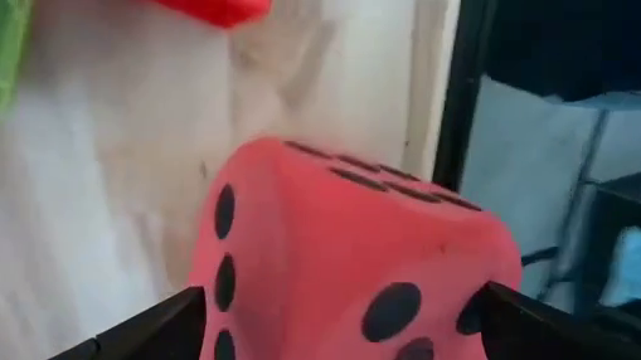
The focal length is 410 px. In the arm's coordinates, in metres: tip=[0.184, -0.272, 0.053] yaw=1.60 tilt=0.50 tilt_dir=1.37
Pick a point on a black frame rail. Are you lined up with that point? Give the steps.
Black frame rail: at (459, 76)
Where the gripper would land: (340, 301)
Gap right in the image ≈ 0.098 m
Gap up in the image ≈ 0.047 m
Image right, in the arm's axes = (cos(yaw), sin(yaw)) = (cos(1.60), sin(1.60)) = (-0.029, 1.000)
Image up, in the arm's axes = (-sin(yaw), cos(yaw)) = (-1.000, -0.029)
Move = gap right * image right + gap up * image up = 0.098 * (-0.029, 1.000) + 0.047 * (-1.000, -0.029) = (-0.050, 0.097) m
Goal = tip + move = (0.184, -0.272) + (-0.050, 0.097) = (0.134, -0.175) m
Length of the move = sqrt((-0.050)^2 + 0.097^2) = 0.109 m
Lined up (within 0.02 m)? 0.109 >= 0.02, so no
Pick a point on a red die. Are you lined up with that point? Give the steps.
Red die: at (350, 302)
Where the gripper would land: (340, 301)
Gap right in the image ≈ -0.010 m (measured parallel to the ground, though from here the point appears right of the landing spot)
Gap up in the image ≈ 0.015 m
Image right, in the arm's axes = (cos(yaw), sin(yaw)) = (cos(1.60), sin(1.60)) = (-0.029, 1.000)
Image up, in the arm's axes = (-sin(yaw), cos(yaw)) = (-1.000, -0.029)
Move = gap right * image right + gap up * image up = -0.010 * (-0.029, 1.000) + 0.015 * (-1.000, -0.029) = (-0.015, -0.010) m
Goal = tip + move = (0.184, -0.272) + (-0.015, -0.010) = (0.169, -0.282) m
Length of the move = sqrt((-0.015)^2 + (-0.010)^2) = 0.018 m
Lined up (within 0.02 m)? 0.018 < 0.02, so yes
